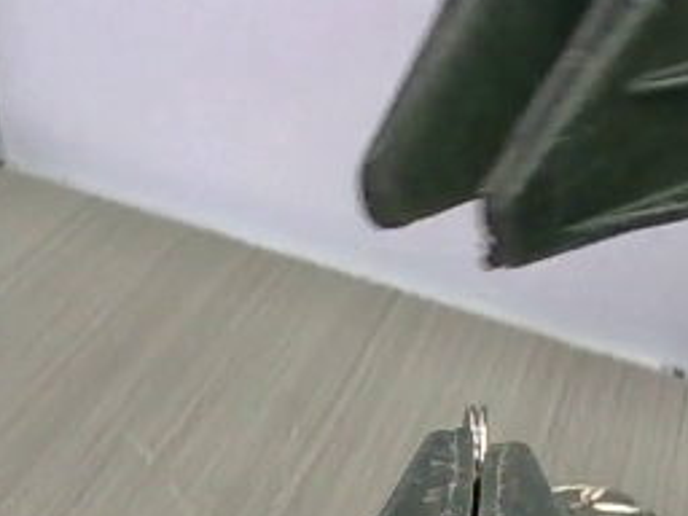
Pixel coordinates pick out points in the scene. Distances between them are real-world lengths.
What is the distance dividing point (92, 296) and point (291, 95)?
21.7 centimetres

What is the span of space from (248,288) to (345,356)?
0.335 ft

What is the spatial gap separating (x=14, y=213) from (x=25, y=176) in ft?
0.194

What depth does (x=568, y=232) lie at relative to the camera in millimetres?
170

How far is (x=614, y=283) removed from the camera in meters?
0.827

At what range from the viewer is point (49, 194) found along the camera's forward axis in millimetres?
902

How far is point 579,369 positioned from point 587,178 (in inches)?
24.54

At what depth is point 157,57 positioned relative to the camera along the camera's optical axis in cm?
88.1

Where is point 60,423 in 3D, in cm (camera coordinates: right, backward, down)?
(-17.7, -68.9, 10.6)

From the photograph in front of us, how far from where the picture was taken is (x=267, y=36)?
0.831 m

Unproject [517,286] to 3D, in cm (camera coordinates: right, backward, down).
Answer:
(14.1, -84.5, 2.3)

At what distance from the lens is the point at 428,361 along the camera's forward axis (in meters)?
0.766

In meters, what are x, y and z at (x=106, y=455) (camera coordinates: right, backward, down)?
(-0.145, -0.668, 0.123)

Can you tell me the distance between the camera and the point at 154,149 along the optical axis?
3.050 ft

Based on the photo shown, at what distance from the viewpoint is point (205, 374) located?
0.735 meters

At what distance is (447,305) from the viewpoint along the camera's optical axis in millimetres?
824
